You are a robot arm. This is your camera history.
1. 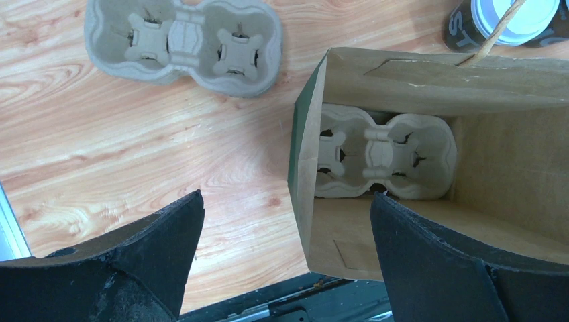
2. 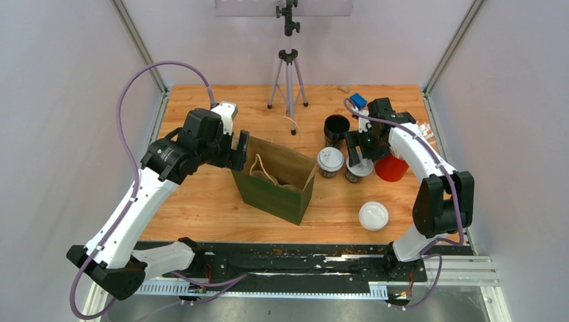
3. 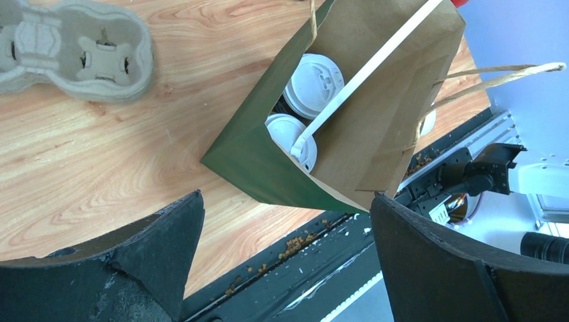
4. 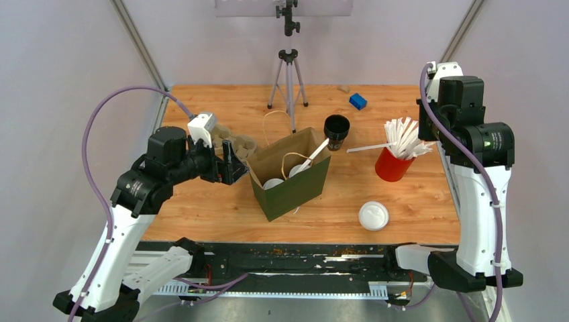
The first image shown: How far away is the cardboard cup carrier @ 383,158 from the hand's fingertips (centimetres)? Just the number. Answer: 24.8
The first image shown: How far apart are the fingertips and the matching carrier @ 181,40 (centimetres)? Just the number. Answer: 25.6
